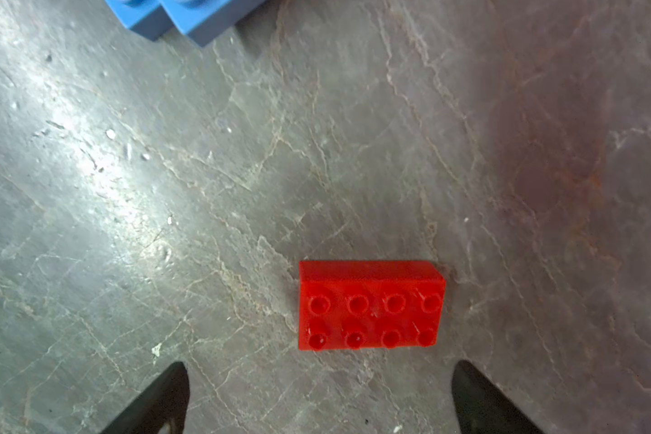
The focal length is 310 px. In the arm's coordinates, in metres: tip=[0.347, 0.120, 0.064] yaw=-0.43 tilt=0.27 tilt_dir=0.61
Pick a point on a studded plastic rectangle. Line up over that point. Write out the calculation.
Studded plastic rectangle: at (369, 303)
Spot straight below the gripper: (311, 317)
Gap right in the image ≈ 0.024 m
Gap up in the image ≈ 0.005 m
Image right, in the arm's axes = (cos(yaw), sin(yaw)) = (cos(-0.43), sin(-0.43)) = (0.909, -0.417)
Image up, in the arm's axes = (-sin(yaw), cos(yaw)) = (0.417, 0.909)
Move = gap right × image right + gap up × image up = 0.024 × (0.909, -0.417) + 0.005 × (0.417, 0.909) = (0.024, -0.005) m
Target = tip + move = (0.347, 0.120) + (0.024, -0.005) = (0.371, 0.115) m
Length of the move = √(0.024² + (-0.005)²) = 0.025 m
Lined up before moving (within 0.02 m)? 0.025 ≥ 0.02, so no
